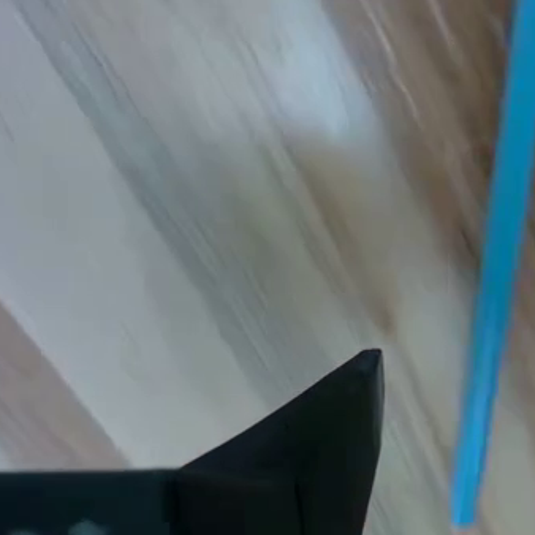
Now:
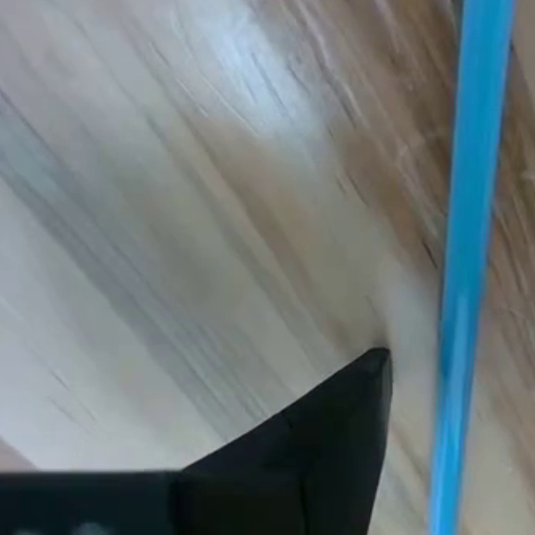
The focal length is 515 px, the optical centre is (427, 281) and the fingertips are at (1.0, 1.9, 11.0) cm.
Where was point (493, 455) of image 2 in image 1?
[514, 445]
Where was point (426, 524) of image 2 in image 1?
[446, 504]
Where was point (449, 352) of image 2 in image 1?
[480, 338]
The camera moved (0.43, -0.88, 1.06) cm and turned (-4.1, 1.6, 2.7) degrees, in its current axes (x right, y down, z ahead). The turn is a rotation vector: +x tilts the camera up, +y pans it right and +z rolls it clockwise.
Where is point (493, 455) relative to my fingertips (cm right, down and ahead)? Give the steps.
Match in image 1: (514, 445)
Lens distortion: small
Corrected for the turn = (514, 445) rotated by (4.1, -1.6, -2.7) degrees = (504, 401)
Disparity in y = 401 - 455 = -54 px
Pixels from centre = 401 - 281 = 120 px
Depth = (focal length * move down - pixels from centre * move ahead) / disparity = (515 * (-0.88) - 120 * 1.06) / (-54) = (-453.2 - 127.2) / (-54) = -580.4 / (-54) = 10.7 cm
Right of the camera = (x - centre x) * depth / focal length = (493 - 427) * 10.7 / 515 = 1.4 cm
Down from the camera = (y - centre y) * depth / focal length = (455 - 281) * 10.7 / 515 = 3.6 cm
Offset = (right, down, depth) - fingertips = (1.4, 3.6, 10.7) - (1.0, 1.9, 11.0) = (0.4, 1.7, -0.3) cm
Between the fingers? maybe
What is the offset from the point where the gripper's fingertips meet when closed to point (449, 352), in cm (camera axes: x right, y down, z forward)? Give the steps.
Match in image 1: (480, 338)
Lens distortion: small
Corrected for the turn = (480, 338) rotated by (4.1, -1.6, -2.7) degrees = (467, 299)
Disparity in y = 299 - 352 = -53 px
Pixels from centre = 299 - 281 = 18 px
Depth = (focal length * move down - pixels from centre * move ahead) / disparity = (515 * (-0.88) - 18 * 1.06) / (-53) = (-453.2 - 19.08) / (-53) = -472.28 / (-53) = 8.9 cm
Right of the camera = (x - centre x) * depth / focal length = (449 - 427) * 8.9 / 515 = 0.4 cm
Down from the camera = (y - centre y) * depth / focal length = (352 - 281) * 8.9 / 515 = 1.2 cm
Offset = (right, down, depth) - fingertips = (0.4, 1.2, 8.9) - (1.0, 1.9, 11.0) = (-0.6, -0.7, -2.1) cm
Between the fingers? maybe
